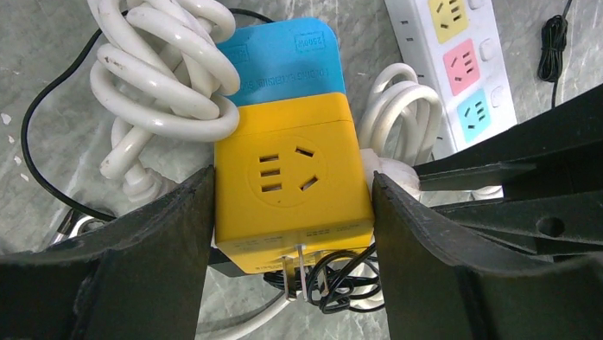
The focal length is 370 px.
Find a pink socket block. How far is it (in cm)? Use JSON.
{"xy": [460, 59], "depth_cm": 27.8}
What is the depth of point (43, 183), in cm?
18.8
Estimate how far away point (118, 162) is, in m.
0.133
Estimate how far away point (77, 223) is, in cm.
19.2
